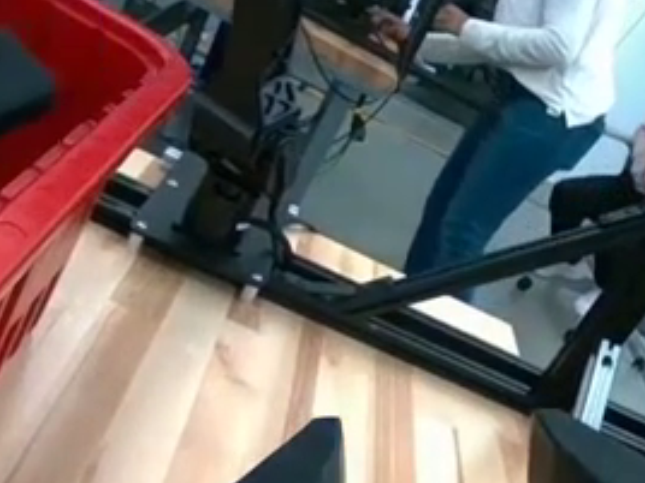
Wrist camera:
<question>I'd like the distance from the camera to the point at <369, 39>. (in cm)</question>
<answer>It's roughly 209.0 centimetres from the lens.</answer>
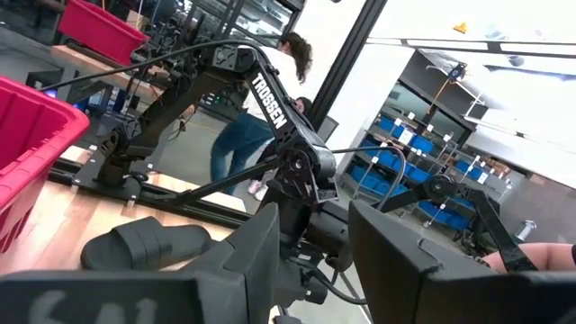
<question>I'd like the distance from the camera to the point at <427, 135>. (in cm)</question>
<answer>It's roughly 551.8 centimetres from the lens.</answer>
